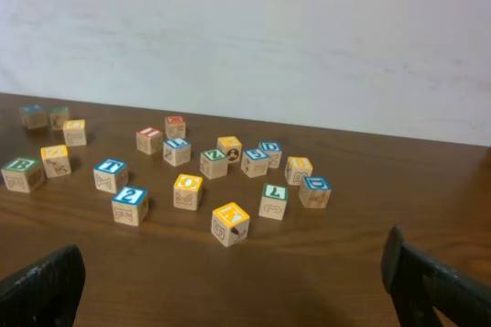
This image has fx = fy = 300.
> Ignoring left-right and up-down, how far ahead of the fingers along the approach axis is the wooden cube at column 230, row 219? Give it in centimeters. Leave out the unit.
18.6
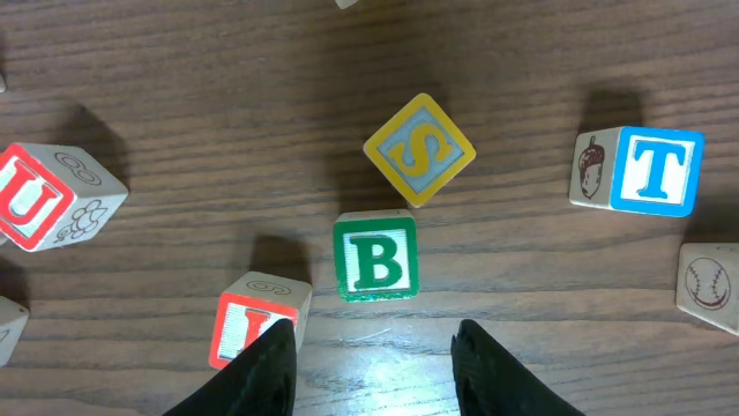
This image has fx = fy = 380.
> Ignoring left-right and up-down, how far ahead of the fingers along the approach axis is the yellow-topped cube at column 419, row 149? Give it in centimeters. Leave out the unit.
5.5
